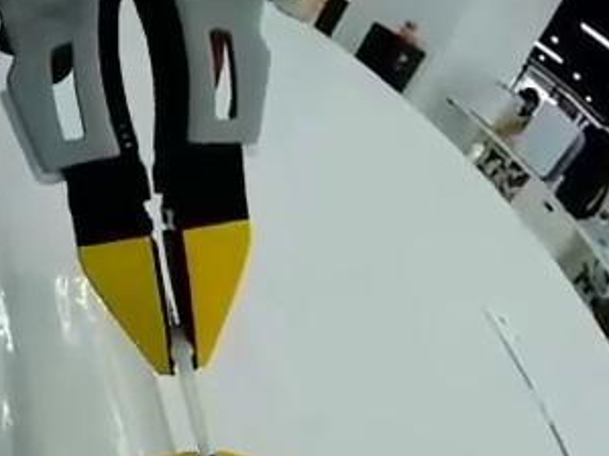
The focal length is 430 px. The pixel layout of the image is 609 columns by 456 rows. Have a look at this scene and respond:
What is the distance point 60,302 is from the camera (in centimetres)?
22.0

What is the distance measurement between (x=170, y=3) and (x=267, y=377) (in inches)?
8.92

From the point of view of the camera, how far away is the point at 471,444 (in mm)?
326

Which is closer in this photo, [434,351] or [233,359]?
[233,359]

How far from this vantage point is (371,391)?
0.31m

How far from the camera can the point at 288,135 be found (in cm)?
58.8

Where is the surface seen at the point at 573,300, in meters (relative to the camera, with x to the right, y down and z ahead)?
(0.641, 0.152, 0.859)

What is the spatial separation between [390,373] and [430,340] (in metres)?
0.09

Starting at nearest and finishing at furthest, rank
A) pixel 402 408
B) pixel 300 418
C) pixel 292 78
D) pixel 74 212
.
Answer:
pixel 74 212 < pixel 300 418 < pixel 402 408 < pixel 292 78

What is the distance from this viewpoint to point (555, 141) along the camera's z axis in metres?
2.10

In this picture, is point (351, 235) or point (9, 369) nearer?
point (9, 369)

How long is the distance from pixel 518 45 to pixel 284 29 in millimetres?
2285

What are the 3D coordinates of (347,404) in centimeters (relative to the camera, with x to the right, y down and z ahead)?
(3.4, 12.2, 28.7)

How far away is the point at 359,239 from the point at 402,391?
7.34 inches

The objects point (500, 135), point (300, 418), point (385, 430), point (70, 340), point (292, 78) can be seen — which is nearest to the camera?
point (70, 340)

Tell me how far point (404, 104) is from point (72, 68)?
1308 millimetres

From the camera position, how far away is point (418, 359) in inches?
14.58

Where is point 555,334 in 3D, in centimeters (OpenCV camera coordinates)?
(43.4, 16.7, 62.8)

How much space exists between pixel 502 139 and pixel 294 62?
1.82 metres

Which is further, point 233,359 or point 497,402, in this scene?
point 497,402

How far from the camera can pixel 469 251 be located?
642 mm

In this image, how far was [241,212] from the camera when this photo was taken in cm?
13.0

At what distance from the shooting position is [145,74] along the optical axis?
0.51 meters
